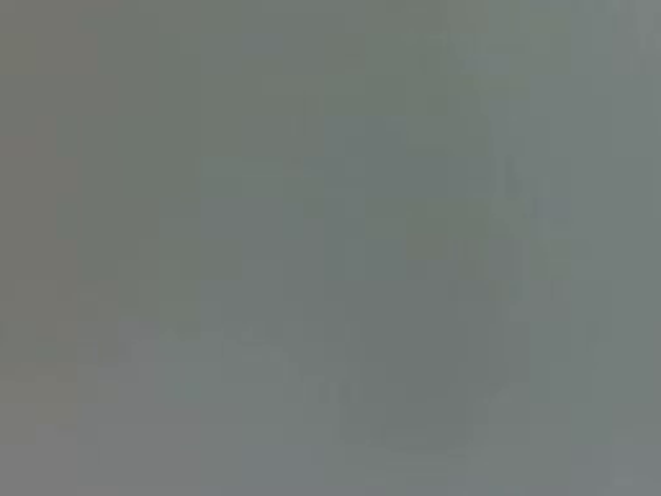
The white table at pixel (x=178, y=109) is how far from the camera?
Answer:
Approximately 36.1 cm.
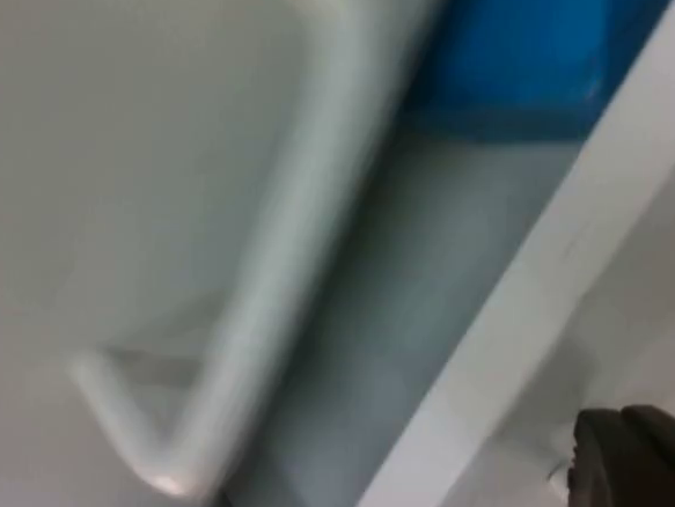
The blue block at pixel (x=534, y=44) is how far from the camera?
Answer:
Approximately 15.2 cm.
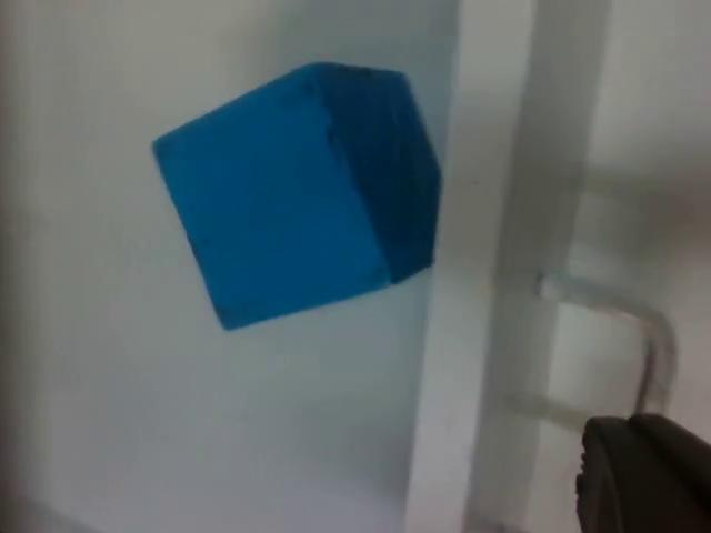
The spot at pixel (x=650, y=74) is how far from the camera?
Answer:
Approximately 16.1 cm.
